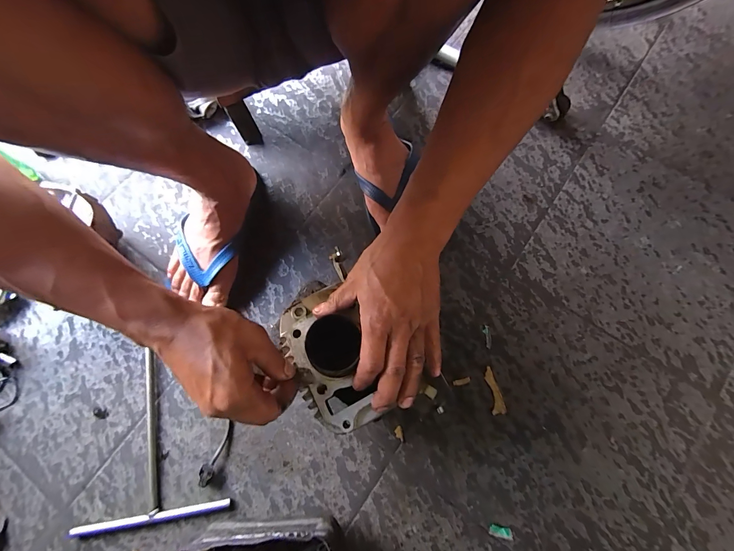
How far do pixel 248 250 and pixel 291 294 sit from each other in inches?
3.79

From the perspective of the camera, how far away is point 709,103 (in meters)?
0.54

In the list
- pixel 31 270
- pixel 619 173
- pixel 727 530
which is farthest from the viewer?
pixel 619 173

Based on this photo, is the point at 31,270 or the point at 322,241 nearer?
the point at 31,270

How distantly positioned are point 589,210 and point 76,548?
821mm

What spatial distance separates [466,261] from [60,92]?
1.467ft

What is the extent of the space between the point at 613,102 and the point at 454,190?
489 mm

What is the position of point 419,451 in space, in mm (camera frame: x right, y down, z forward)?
(67, 224, 412)

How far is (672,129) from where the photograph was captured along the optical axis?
527mm

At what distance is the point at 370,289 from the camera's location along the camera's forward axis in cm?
28.9

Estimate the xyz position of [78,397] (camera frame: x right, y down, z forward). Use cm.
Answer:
(-39.4, 16.7, 44.0)

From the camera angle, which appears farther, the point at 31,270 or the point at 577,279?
the point at 577,279

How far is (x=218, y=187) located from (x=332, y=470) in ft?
1.27

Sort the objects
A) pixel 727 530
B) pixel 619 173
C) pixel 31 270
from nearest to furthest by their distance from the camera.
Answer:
pixel 31 270, pixel 727 530, pixel 619 173

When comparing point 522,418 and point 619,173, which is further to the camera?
point 619,173

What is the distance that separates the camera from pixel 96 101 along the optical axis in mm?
203

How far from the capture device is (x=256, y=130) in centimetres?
53.1

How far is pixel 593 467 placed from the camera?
39.7 cm

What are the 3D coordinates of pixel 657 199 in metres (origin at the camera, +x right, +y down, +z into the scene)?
(0.439, -0.115, 0.489)

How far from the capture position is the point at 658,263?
1.525 ft

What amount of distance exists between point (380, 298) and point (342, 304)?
2.19 inches

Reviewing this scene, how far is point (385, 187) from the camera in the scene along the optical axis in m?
0.46

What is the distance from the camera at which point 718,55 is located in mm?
558
